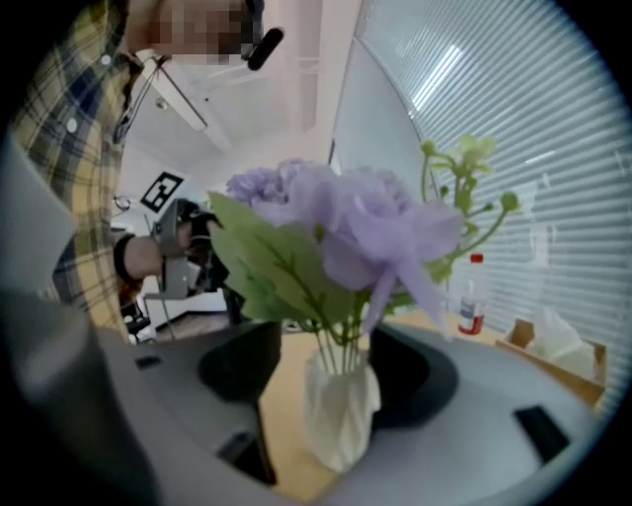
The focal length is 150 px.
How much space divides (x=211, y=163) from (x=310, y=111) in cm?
218.2

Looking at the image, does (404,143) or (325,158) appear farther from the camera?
(325,158)

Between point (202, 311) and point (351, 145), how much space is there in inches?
142.96

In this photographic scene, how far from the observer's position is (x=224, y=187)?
7.798 feet

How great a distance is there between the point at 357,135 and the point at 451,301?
1.169 m

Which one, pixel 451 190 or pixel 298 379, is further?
pixel 451 190

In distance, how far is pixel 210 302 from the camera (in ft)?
7.837

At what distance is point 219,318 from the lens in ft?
7.327

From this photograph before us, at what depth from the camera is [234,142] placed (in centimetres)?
240.2

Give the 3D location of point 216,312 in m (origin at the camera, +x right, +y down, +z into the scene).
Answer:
(-1.977, 1.236, 2.402)

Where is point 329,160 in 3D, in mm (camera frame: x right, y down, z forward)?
(159, -1359, 2079)

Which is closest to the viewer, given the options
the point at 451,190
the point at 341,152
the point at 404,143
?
the point at 451,190

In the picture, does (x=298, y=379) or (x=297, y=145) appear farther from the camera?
(x=297, y=145)

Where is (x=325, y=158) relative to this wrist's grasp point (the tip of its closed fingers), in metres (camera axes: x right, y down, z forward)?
(0.120, -1.649, 2.274)

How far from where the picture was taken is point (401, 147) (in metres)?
0.537

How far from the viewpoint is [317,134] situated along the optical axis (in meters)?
2.511

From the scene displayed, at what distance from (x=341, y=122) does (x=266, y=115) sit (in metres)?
1.811

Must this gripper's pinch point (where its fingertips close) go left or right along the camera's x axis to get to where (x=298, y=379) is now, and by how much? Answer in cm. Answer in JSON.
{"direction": "left", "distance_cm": 3.7}

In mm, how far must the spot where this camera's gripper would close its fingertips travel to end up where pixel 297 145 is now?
3144

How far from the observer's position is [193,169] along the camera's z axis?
236.2 cm

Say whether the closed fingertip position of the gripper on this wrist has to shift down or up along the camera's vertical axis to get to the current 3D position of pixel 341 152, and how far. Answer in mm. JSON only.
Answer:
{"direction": "up", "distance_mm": 1065}

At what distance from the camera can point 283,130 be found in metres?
2.464

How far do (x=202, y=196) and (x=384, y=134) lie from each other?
3.156 meters

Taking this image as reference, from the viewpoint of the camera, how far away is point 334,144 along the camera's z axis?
1.694 metres

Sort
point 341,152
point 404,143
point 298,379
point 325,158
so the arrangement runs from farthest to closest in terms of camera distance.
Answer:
point 325,158 > point 341,152 > point 404,143 > point 298,379

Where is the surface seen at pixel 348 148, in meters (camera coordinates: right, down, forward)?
(0.263, -0.908, 1.181)

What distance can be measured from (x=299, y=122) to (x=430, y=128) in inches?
108.85
